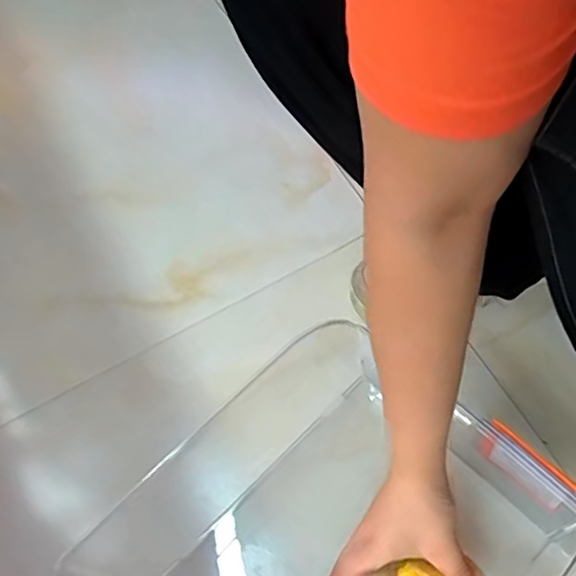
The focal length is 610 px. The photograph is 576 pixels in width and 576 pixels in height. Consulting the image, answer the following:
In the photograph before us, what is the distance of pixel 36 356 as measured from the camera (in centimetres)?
78.1

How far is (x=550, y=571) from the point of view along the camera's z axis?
0.456 m

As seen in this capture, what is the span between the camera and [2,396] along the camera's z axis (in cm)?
76.5

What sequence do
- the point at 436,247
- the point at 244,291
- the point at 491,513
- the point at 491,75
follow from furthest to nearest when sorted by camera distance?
the point at 244,291 → the point at 491,513 → the point at 436,247 → the point at 491,75

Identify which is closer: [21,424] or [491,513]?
[491,513]

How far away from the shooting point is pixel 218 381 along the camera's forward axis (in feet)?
2.065

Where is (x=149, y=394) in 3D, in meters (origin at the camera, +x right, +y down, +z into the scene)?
(-0.134, 0.106, 0.619)

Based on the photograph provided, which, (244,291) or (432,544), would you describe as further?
(244,291)

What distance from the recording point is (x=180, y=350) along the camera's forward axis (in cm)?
63.6

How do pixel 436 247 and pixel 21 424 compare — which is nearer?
pixel 436 247

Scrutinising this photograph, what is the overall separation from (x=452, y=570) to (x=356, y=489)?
0.225 metres

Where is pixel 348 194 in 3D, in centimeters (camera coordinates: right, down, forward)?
(6.9, -10.1, 68.9)

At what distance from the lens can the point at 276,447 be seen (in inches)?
22.24

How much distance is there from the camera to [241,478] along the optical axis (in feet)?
1.826

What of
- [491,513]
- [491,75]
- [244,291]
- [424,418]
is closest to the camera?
[491,75]

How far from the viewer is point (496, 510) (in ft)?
1.645

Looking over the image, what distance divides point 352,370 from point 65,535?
30.1 cm

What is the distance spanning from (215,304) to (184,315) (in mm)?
33

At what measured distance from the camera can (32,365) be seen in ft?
2.561

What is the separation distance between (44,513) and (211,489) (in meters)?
0.153

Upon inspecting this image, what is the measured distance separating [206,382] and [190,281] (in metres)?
0.109

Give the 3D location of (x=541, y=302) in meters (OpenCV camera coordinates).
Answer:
(0.249, 0.014, 0.579)

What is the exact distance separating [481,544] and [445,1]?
1.418 feet
